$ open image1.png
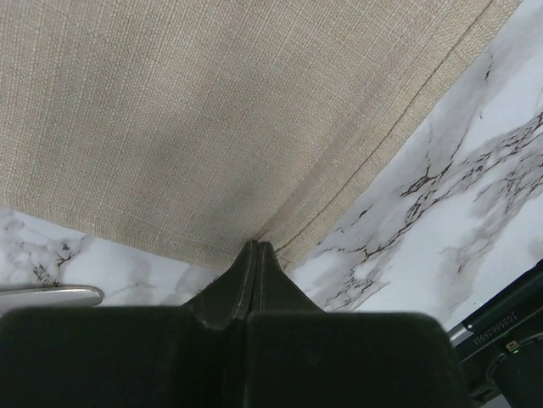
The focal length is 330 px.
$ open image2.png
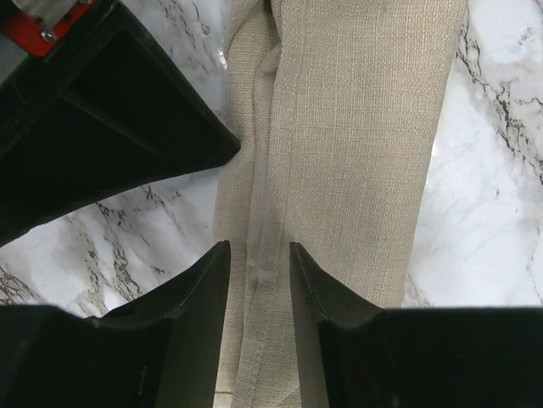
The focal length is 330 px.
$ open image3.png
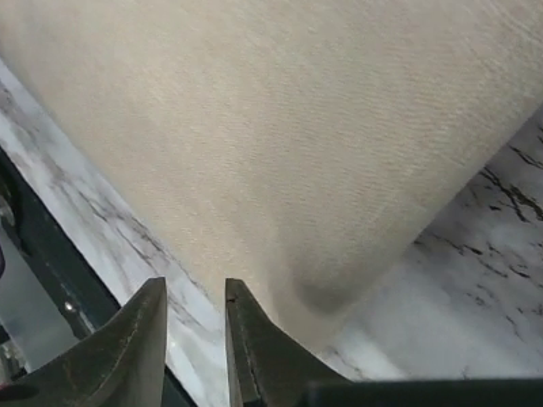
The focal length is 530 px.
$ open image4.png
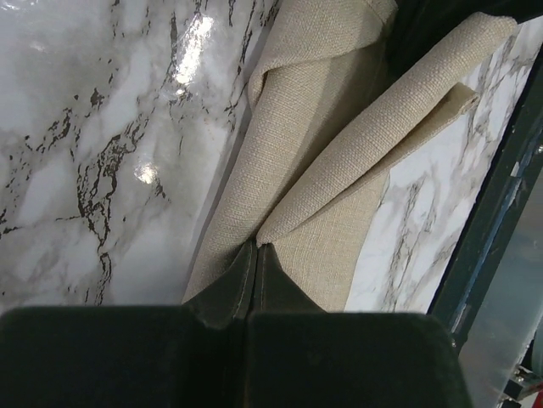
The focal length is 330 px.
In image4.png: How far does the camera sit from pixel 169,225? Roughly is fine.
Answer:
129 millimeters
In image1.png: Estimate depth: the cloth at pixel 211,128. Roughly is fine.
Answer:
120 millimeters
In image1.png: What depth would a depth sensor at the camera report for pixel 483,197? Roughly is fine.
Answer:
153 millimeters
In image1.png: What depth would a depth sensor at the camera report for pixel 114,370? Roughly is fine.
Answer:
30 millimeters
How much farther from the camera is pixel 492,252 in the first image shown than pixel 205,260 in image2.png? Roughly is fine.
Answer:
58 millimeters
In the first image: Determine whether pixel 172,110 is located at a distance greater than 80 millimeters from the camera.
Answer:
yep
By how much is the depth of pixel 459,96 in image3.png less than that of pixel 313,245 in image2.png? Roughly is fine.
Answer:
40 millimeters
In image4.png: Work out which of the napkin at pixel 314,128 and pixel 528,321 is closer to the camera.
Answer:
the napkin at pixel 314,128
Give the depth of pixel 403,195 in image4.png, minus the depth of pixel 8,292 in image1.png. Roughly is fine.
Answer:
74 millimeters
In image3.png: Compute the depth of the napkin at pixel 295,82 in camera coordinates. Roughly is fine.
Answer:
144 millimeters
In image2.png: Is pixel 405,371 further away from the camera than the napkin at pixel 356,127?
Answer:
nope
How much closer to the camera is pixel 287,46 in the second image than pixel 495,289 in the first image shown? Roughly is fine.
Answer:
64 millimeters
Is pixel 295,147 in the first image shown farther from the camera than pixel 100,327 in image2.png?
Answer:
yep
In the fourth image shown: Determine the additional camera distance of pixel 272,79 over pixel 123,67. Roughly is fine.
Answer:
24 millimeters
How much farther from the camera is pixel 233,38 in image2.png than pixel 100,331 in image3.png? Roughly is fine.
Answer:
39 millimeters
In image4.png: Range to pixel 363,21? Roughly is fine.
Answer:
135 millimeters
